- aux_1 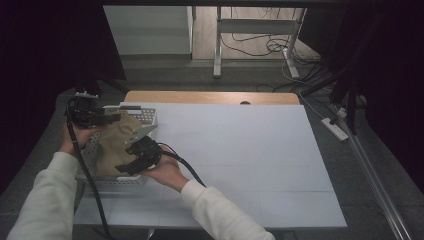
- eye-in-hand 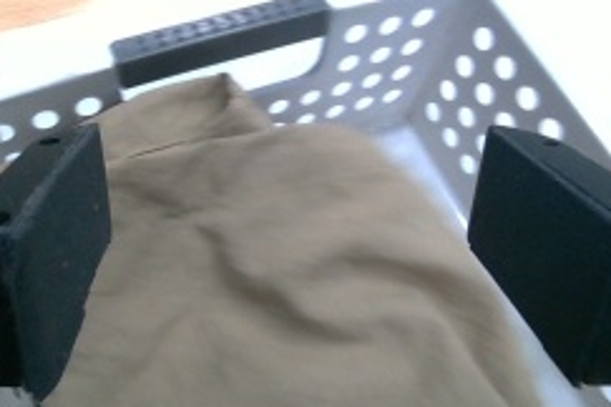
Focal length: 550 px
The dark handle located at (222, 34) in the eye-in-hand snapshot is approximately 0.015 m in width.
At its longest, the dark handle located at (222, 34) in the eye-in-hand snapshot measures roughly 0.077 m.
